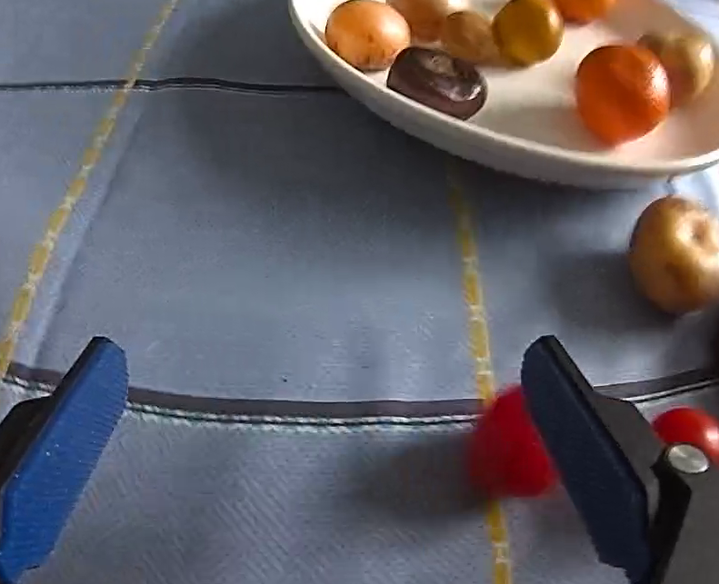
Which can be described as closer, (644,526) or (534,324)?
(644,526)

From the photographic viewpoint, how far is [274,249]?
0.20 m

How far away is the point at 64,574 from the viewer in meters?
0.12

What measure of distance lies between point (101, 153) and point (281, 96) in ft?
0.29

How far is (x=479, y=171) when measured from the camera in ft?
0.75

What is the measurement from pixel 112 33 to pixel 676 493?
340 millimetres

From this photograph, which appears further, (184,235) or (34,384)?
(184,235)

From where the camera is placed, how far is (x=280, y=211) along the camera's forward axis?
0.685ft

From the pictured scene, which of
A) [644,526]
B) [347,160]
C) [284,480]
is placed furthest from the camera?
[347,160]

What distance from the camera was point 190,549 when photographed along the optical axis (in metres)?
0.13

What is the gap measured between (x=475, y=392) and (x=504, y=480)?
38 millimetres

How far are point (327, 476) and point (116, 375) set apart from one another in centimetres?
6.7

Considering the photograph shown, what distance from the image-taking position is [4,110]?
231 millimetres

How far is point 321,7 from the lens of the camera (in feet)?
0.88

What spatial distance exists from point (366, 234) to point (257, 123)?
0.08 metres

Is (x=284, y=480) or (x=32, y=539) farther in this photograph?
(x=284, y=480)

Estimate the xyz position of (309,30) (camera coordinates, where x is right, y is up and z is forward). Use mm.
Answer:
(-21, 111, 218)

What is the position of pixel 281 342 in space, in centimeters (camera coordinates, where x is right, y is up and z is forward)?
(-2.4, -1.6, 17.6)

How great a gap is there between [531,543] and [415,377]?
0.206ft

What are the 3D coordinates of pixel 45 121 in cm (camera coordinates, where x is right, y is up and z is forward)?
(-15.1, 7.8, 22.9)

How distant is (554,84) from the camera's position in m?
0.26

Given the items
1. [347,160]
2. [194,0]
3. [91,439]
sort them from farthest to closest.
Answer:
[194,0], [347,160], [91,439]

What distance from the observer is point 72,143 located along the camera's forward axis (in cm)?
22.2
